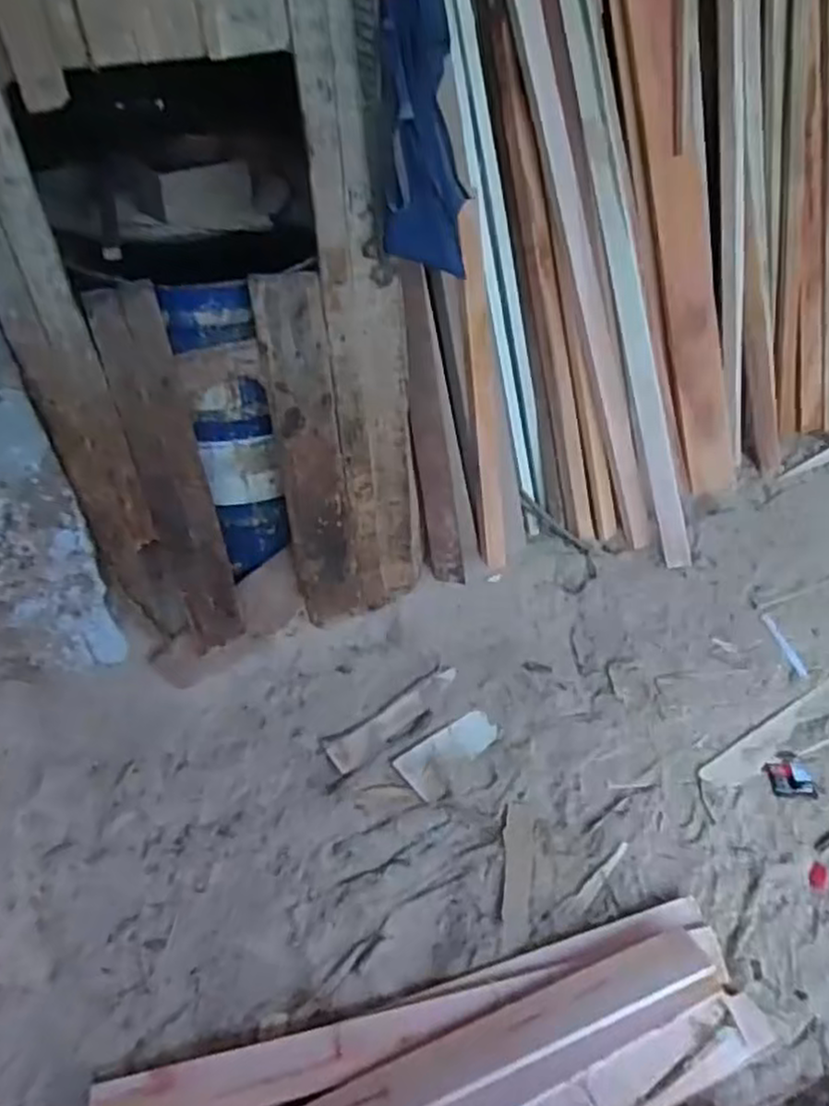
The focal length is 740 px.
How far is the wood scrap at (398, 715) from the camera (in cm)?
180.1
